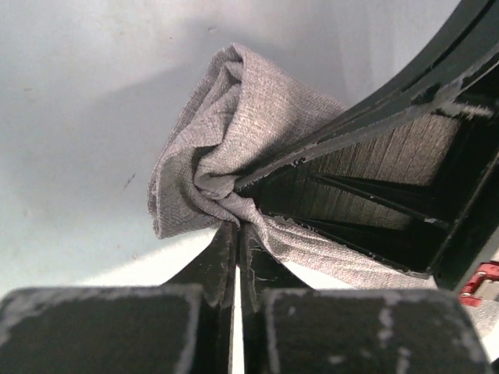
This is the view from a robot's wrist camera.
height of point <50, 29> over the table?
0.0 centimeters.
